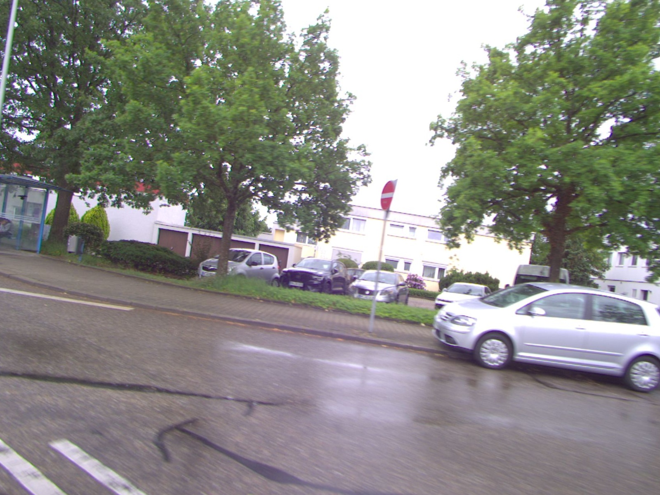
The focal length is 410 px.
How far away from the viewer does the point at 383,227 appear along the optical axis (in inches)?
1274

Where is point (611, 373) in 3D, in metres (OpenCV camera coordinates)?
(4.82, 2.08, 6.76)

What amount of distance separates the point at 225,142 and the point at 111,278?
5.43m

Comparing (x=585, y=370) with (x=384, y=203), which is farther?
(x=384, y=203)

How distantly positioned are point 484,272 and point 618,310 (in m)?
24.7

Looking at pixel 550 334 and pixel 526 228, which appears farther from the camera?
pixel 526 228

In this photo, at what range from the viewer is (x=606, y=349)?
6716 millimetres

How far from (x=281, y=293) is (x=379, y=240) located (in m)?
22.2

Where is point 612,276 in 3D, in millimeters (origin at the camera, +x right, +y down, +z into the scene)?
(27313, 2740, 38287)

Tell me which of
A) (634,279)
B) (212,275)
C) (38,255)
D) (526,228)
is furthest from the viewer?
(634,279)

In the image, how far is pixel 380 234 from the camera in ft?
106

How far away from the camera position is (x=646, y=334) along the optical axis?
6715 millimetres

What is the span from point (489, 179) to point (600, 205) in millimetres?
2578

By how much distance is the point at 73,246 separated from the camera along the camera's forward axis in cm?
1331

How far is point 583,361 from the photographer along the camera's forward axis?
22.2 feet

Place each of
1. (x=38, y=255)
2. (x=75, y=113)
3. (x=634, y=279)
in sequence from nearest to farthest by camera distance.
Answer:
(x=38, y=255)
(x=75, y=113)
(x=634, y=279)

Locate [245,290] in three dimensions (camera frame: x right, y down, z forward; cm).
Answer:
(-227, 111, 1105)

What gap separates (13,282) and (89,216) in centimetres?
2452

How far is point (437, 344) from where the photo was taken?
26.2ft

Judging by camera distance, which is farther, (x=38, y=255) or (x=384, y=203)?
(x=38, y=255)

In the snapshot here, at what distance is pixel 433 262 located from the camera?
32157mm

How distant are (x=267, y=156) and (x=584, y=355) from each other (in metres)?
6.91

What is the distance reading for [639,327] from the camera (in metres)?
6.74
